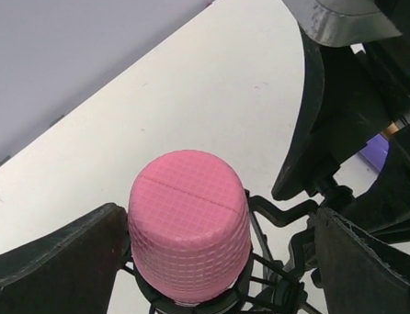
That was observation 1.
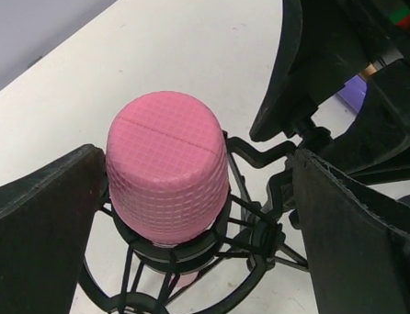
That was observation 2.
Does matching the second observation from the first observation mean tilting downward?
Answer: yes
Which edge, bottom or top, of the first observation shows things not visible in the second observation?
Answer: top
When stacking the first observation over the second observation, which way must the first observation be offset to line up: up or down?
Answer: up
